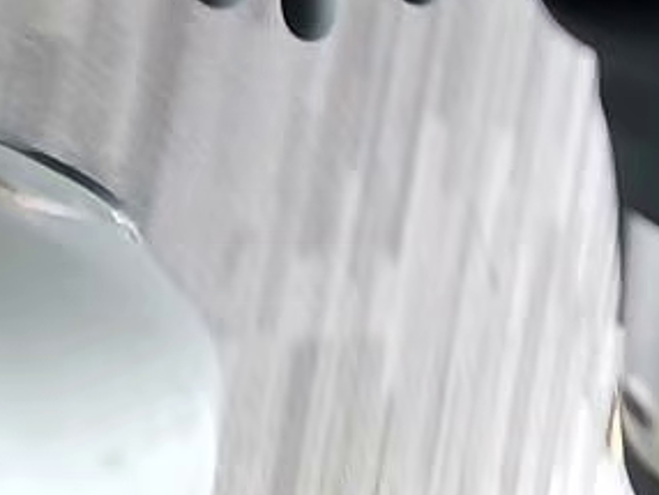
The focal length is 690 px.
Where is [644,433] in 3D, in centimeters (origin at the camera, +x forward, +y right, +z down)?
(12.0, 5.3, 3.1)

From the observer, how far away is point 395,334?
887 millimetres

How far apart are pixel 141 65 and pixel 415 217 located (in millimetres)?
397

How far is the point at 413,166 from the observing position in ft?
2.761

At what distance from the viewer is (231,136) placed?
2.208ft

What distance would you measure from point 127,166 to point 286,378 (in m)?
0.319

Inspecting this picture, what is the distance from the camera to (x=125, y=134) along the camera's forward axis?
596 millimetres

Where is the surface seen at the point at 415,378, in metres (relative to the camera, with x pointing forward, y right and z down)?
(0.918, 0.113, 0.162)

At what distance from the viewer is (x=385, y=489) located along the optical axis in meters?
0.936

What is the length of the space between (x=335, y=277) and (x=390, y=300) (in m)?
0.093

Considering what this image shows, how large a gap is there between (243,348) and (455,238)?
31.0cm

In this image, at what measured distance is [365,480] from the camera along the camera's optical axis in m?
0.916

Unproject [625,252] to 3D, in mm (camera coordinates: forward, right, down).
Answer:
(89, 38, 0)

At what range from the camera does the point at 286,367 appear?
2.640ft

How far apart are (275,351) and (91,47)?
380mm

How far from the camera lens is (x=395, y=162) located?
2.706ft

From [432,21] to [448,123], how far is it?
127 mm

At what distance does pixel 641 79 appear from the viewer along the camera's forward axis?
63mm
